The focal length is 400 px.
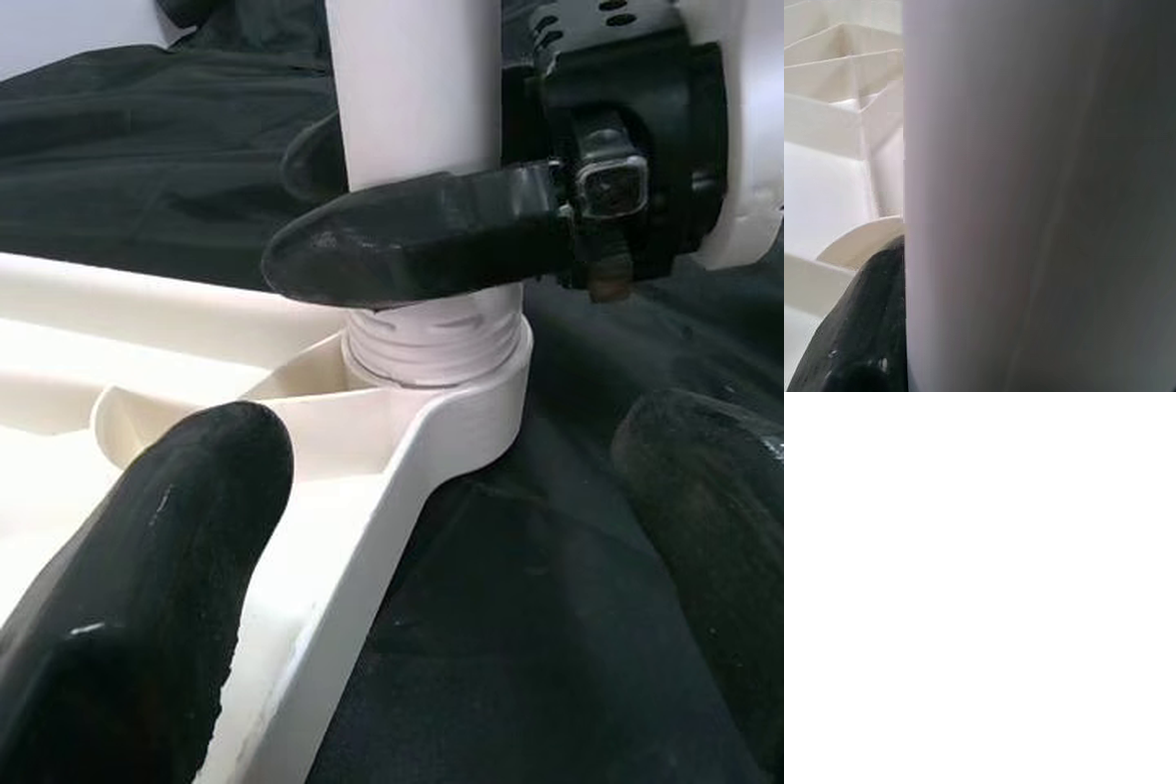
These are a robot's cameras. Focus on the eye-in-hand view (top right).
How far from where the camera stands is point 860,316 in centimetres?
6.0

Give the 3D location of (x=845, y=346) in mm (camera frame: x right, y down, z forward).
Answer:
(-19, 21, 56)

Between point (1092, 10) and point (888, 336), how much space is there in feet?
0.159

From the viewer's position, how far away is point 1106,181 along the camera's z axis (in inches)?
1.92

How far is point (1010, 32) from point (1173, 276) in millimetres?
38

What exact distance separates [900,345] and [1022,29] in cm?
4.4

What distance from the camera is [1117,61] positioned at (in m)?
0.043

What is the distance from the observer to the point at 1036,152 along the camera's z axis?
1.90 inches

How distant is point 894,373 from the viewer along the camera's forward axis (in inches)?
2.17

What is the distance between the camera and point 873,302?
6.2 cm

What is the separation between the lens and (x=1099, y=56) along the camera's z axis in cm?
4.3

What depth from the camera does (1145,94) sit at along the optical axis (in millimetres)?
44

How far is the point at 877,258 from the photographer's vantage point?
70 mm

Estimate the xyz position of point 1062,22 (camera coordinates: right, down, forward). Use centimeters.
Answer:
(0.9, -1.8, 4.2)

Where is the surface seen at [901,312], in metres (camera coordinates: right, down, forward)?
(-0.012, 0.018, 0.060)

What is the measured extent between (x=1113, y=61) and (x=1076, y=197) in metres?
0.016
